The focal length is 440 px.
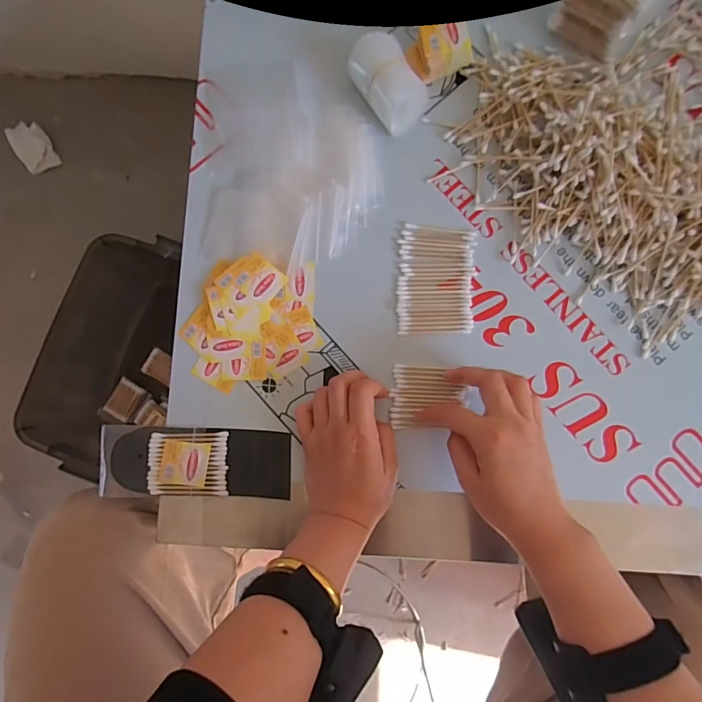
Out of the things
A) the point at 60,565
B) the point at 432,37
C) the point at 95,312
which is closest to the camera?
the point at 60,565

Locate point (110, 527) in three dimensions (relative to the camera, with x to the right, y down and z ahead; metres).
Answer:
(-0.216, 0.159, 0.392)

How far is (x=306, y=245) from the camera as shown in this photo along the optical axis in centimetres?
42.7

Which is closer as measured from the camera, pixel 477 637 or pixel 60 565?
pixel 60 565

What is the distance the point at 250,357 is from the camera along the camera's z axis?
42.1cm

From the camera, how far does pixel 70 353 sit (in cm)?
75.3

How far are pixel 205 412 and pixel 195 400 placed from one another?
0.59 inches

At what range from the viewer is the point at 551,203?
41.7 cm

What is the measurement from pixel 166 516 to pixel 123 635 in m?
0.095

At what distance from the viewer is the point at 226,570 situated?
0.493 m

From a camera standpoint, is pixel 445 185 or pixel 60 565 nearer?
pixel 60 565

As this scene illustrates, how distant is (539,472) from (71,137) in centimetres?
112.6

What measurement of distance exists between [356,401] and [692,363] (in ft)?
1.124

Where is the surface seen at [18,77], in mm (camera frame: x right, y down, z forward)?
(-739, -607, 968)

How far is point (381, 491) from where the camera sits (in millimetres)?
369

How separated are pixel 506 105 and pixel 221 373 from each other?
1.265 ft

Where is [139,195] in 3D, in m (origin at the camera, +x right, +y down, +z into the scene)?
(-0.464, -0.340, 0.956)

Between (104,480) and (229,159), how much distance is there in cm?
33.8

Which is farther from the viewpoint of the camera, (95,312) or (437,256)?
(95,312)

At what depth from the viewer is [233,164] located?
17.42 inches

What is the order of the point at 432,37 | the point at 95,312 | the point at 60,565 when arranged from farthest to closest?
1. the point at 95,312
2. the point at 432,37
3. the point at 60,565

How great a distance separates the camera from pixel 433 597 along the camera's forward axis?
84.1 cm

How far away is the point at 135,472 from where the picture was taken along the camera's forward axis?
40.6 cm
